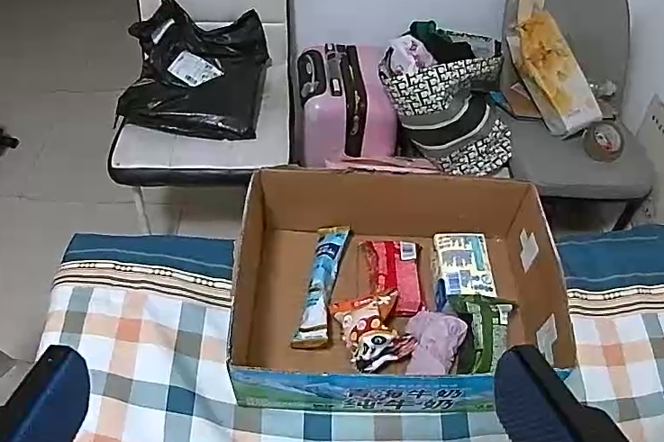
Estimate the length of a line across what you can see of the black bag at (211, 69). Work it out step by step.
Real size ~ 30.9 cm
Edges: (143, 57), (263, 79)
Size in pixels = sqrt((263 - 143)**2 + (79 - 57)**2) = 122 px
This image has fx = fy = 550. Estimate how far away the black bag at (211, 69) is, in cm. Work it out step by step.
Distance = focal length * real size / size in pixels = 550 * 30.9 / 122 = 139.3 cm
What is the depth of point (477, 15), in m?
1.358
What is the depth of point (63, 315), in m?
0.612
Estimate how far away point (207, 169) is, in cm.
121.6
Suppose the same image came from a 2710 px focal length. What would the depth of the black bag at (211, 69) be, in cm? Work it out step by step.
Distance = focal length * real size / size in pixels = 2710 * 30.9 / 122 = 686.4 cm
